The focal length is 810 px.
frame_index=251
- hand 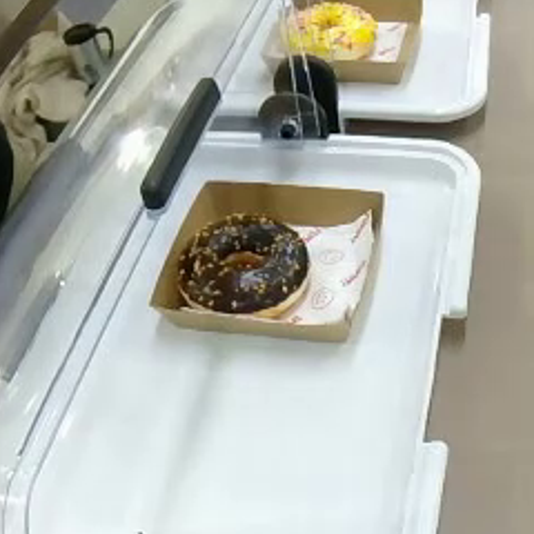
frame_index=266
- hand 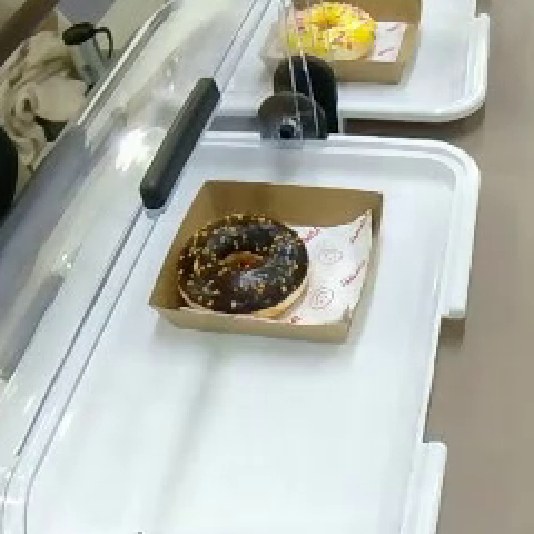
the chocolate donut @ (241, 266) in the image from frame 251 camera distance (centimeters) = 55.8
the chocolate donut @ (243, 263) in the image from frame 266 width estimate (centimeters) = 9.3
